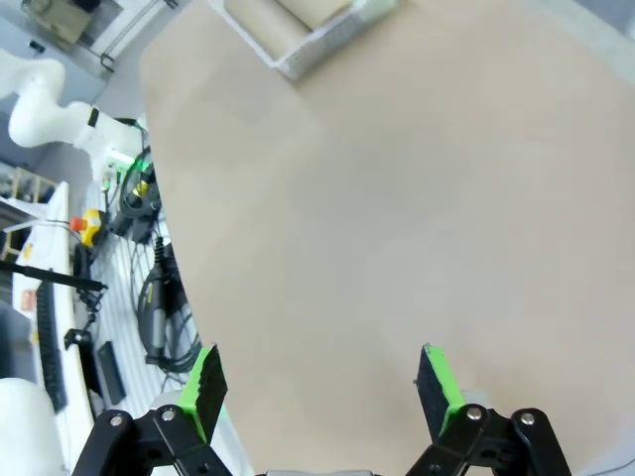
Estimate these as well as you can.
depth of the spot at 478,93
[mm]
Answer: approximately 339 millimeters
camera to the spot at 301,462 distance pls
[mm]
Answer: approximately 331 millimeters
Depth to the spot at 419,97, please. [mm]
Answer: approximately 372 millimeters
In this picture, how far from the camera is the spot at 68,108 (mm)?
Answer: approximately 674 millimeters
